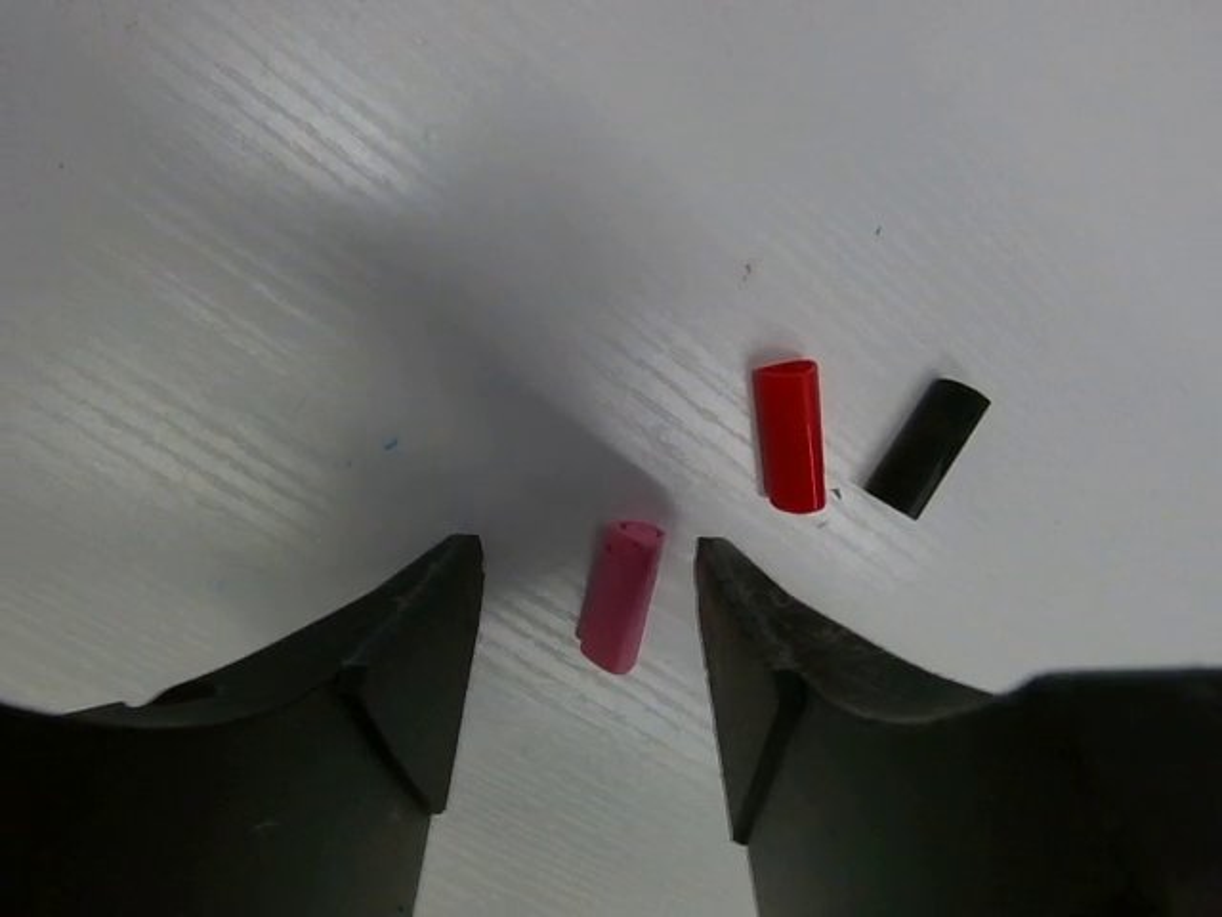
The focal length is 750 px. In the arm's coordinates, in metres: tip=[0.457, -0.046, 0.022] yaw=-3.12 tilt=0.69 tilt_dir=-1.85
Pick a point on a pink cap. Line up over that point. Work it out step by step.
Pink cap: pixel (621, 597)
Where the gripper would land: (581, 541)
Error right in the picture ≈ 0.008 m
Error up in the picture ≈ -0.011 m
Picture right, in the arm's axes = (cos(yaw), sin(yaw)) = (cos(-3.12), sin(-3.12)) = (-1.000, -0.022)
Picture up, in the arm's axes = (-sin(yaw), cos(yaw)) = (0.022, -1.000)
Move = error right * picture right + error up * picture up = 0.008 * (-1.000, -0.022) + (-0.011) * (0.022, -1.000) = (-0.008, 0.011) m
New position = tip + move = (0.457, -0.046) + (-0.008, 0.011) = (0.449, -0.035) m
Length of the move = sqrt((-0.008)^2 + 0.011^2) = 0.014 m
Lined up before moving (within 0.02 m)? 0.014 < 0.02, so yes
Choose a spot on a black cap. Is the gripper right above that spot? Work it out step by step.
Black cap: pixel (928, 446)
Where the gripper would land: (581, 541)
Error right in the picture ≈ 0.074 m
Error up in the picture ≈ 0.017 m
Picture right, in the arm's axes = (cos(yaw), sin(yaw)) = (cos(-3.12), sin(-3.12)) = (-1.000, -0.022)
Picture up, in the arm's axes = (-sin(yaw), cos(yaw)) = (0.022, -1.000)
Move = error right * picture right + error up * picture up = 0.074 * (-1.000, -0.022) + 0.017 * (0.022, -1.000) = (-0.074, -0.019) m
New position = tip + move = (0.457, -0.046) + (-0.074, -0.019) = (0.383, -0.065) m
Length of the move = sqrt((-0.074)^2 + (-0.019)^2) = 0.076 m
Lined up (within 0.02 m)? 0.076 >= 0.02, so no
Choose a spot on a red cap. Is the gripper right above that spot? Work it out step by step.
Red cap: pixel (789, 434)
Where the gripper would land: (581, 541)
Error right in the picture ≈ 0.041 m
Error up in the picture ≈ 0.022 m
Picture right, in the arm's axes = (cos(yaw), sin(yaw)) = (cos(-3.12), sin(-3.12)) = (-1.000, -0.022)
Picture up, in the arm's axes = (-sin(yaw), cos(yaw)) = (0.022, -1.000)
Move = error right * picture right + error up * picture up = 0.041 * (-1.000, -0.022) + 0.022 * (0.022, -1.000) = (-0.041, -0.023) m
New position = tip + move = (0.457, -0.046) + (-0.041, -0.023) = (0.416, -0.069) m
Length of the move = sqrt((-0.041)^2 + (-0.023)^2) = 0.047 m
Lined up (within 0.02 m)? 0.047 >= 0.02, so no
